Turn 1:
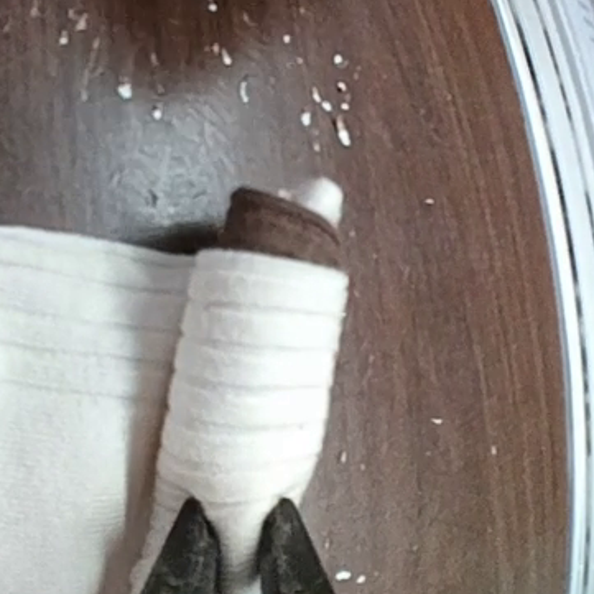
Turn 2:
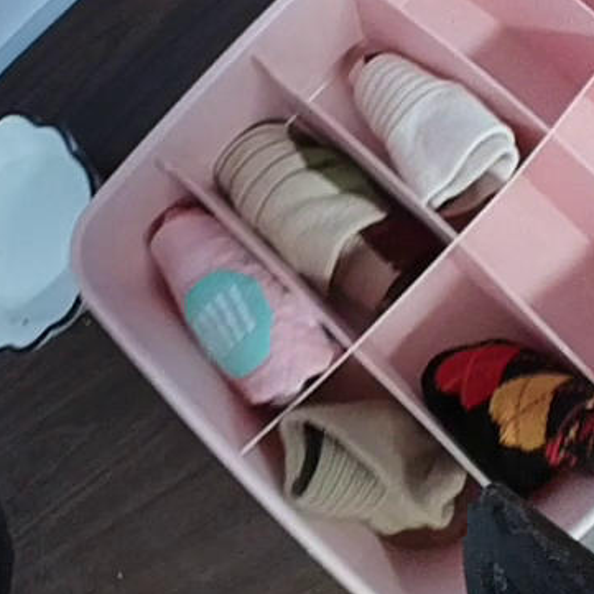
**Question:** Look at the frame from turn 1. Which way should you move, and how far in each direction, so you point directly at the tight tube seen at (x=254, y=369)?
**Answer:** I'd say 0.002 metres to the right and 0.032 metres up.

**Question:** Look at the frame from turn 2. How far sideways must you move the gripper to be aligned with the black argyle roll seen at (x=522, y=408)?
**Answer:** It's 0.111 metres to the right.

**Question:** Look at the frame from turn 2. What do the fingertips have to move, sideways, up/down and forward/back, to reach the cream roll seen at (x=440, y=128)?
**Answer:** 0.083 metres to the right, 0.039 metres up and 0.152 metres forward to reach the cream roll seen at (x=440, y=128).

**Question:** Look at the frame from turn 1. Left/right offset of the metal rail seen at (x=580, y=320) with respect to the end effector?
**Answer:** Roughly 0.145 metres to the right.

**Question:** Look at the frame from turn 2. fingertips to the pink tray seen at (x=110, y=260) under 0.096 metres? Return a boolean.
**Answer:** false

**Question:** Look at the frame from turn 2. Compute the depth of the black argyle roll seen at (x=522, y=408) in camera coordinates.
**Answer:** That's 0.188 metres.

